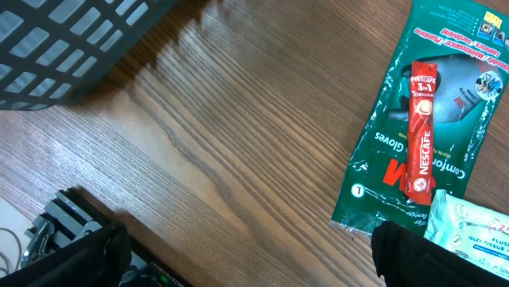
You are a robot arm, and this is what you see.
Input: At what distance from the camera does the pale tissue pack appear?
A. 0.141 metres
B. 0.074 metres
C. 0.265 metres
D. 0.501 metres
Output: C
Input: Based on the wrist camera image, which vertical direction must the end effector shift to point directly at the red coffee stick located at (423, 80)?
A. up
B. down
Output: A
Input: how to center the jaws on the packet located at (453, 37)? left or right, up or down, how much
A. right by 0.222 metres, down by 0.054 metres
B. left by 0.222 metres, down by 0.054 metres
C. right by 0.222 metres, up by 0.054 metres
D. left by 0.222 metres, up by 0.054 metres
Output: C
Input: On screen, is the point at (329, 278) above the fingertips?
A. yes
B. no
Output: B
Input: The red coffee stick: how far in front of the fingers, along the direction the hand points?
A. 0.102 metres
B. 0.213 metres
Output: B
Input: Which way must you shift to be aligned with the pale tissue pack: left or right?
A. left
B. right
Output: B
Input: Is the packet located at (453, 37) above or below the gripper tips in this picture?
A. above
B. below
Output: A
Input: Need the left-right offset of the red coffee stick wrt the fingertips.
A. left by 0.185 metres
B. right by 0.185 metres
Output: B
